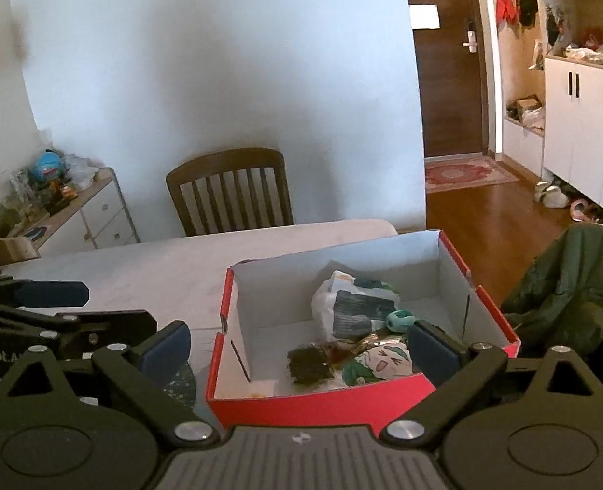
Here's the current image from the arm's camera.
camera to point column 518, row 318 distance pls
Round it. Approximately 66 cm.
What depth would a depth sensor at the camera report for point column 223, row 136? Round it. Approximately 125 cm.
I'm wondering how far point column 259, row 351 is from point column 518, row 318. Round it. Approximately 56 cm.
Estimate how far from the lens point column 73, row 106 is. Round it. Approximately 115 cm.
If you stretched a string from point column 223, row 136 straight to point column 401, row 318, how long would it be? Round it. Approximately 106 cm.
Point column 462, row 393 or point column 554, row 188, farther from camera? Point column 554, row 188.
What depth does the camera see point column 401, row 318 at? Round it. Approximately 39 cm.
What's the distance to point column 259, row 351 from the camera position? Round it. Approximately 44 cm.
